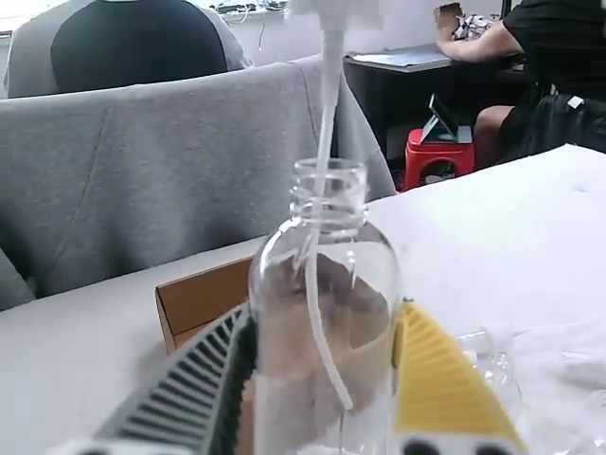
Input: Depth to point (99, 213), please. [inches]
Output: 17.7
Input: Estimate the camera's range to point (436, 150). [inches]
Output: 54.3
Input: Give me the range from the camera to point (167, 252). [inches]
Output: 19.0
